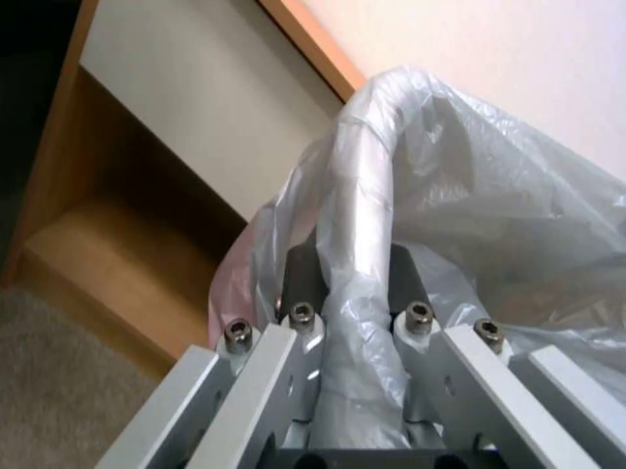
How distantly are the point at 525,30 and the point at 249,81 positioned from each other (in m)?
0.545

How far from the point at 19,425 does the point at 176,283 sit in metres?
0.226

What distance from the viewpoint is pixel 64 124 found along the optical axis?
13.41 inches

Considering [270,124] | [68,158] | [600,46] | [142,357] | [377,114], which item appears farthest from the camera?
[600,46]

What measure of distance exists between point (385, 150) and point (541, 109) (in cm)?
67.4

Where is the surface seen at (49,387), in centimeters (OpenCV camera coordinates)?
(-33.3, 14.4, 39.8)

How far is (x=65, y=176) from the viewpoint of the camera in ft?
1.330

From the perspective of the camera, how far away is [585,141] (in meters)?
0.634

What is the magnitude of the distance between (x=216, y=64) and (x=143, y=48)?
70mm

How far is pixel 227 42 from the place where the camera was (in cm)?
29.2

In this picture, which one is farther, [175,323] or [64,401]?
[175,323]

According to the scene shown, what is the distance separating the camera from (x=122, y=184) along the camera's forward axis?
56.8cm

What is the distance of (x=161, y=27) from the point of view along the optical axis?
29.1 cm

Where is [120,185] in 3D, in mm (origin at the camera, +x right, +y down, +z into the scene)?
(-343, -66, 564)

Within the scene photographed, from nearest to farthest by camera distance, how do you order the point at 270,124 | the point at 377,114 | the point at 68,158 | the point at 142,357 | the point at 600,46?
the point at 377,114 < the point at 270,124 < the point at 68,158 < the point at 142,357 < the point at 600,46

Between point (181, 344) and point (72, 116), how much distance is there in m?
0.267

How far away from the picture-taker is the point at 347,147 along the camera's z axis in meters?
0.112

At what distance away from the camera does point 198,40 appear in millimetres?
294

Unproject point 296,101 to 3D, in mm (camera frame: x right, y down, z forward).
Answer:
(-17, -97, 308)

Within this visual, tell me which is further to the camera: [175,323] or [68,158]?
[175,323]

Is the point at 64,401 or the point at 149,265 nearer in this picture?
the point at 64,401

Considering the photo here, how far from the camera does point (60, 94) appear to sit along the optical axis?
0.324 meters

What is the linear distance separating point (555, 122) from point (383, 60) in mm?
358
